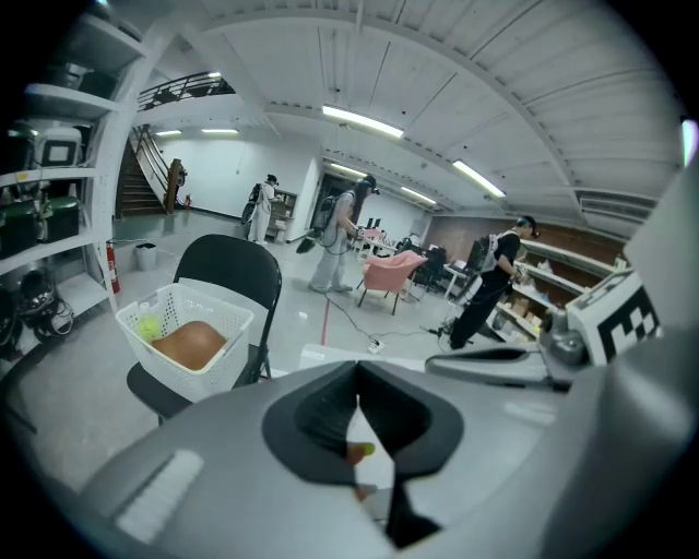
Query: Quick check: how far is point (412, 181) from point (247, 288), in feet? Round it.
Result: I get 18ft.
Query: Please verify whether the lens is less than 10ft from point (405, 174).
Result: No.
Query: Tell me the distance from the camera to point (224, 192). (in feet) Round it.
Result: About 11ft.
Query: What is the distance between the camera and point (280, 232), in feet? Round it.
Result: Point (280, 232) sits about 12ft away.
Query: what's the real distance point (280, 232) to point (232, 299)
(in feet) Round it.
Result: Straight line: 9ft.
Query: I'd like to know the distance between point (405, 174) and point (224, 192). (in feet) Round it.
Result: That's roughly 17ft.
Query: How much depth separates point (275, 147) from point (412, 181), in feet? Round it.
Result: That's about 4ft.
Query: closer one? point (247, 288) / point (232, 299)
Result: Point (247, 288).
